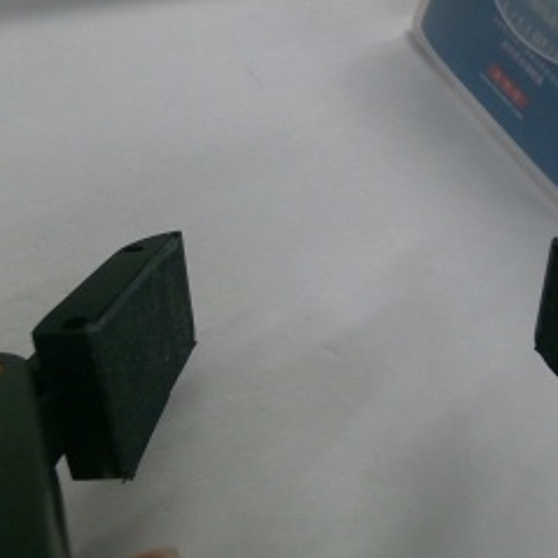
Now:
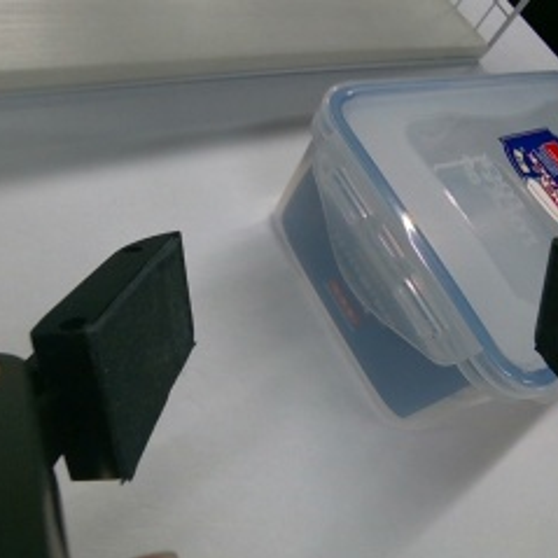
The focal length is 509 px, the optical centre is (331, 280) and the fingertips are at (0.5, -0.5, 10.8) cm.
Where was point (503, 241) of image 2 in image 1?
out of view
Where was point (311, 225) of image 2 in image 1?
[464, 5]
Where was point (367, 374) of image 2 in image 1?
[541, 167]
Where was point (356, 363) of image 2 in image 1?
[524, 159]
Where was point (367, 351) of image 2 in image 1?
[540, 135]
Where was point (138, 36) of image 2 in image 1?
out of view
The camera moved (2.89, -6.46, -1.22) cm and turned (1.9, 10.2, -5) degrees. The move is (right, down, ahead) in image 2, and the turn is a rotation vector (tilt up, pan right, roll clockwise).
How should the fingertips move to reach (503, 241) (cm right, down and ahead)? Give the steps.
Same point in image 1: out of view, so can't triangulate
Depth ≈ 16.8 cm
Right of the camera = (x - centre x) · depth / focal length = (503 - 331) · 16.8 / 509 = 5.7 cm
Down from the camera = (y - centre y) · depth / focal length = (241 - 280) · 16.8 / 509 = -1.3 cm
From the fingertips = (right, down, depth) - fingertips = (5.7, -1.3, 16.8) - (0.5, -0.5, 10.8) = (5.2, -0.8, 6.0) cm
Between the fingers? no
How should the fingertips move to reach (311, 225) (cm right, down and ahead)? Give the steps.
Same point in image 1: (464, 5)
Lens distortion: small
Without the rotation = (464, 5) rotated by (-1.9, -10.2, 5) degrees = (391, 43)
Parallax in y = 43 - 225 = -182 px
Pixels from centre = 43 - 280 = -237 px
Depth = (focal length · move down - pixels from centre · move ahead) / parallax = (509 · (-6.46) - (-237) · (-1.22)) / (-182) = (-3288.14 - 289.14) / (-182) = -3577.28 / (-182) = 19.7 cm
Right of the camera = (x - centre x) · depth / focal length = (311 - 331) · 19.7 / 509 = -0.8 cm
Down from the camera = (y - centre y) · depth / focal length = (225 - 280) · 19.7 / 509 = -2.1 cm
From the fingertips = (right, down, depth) - fingertips = (-0.8, -2.1, 19.7) - (0.5, -0.5, 10.8) = (-1.3, -1.6, 8.9) cm
Between the fingers? no
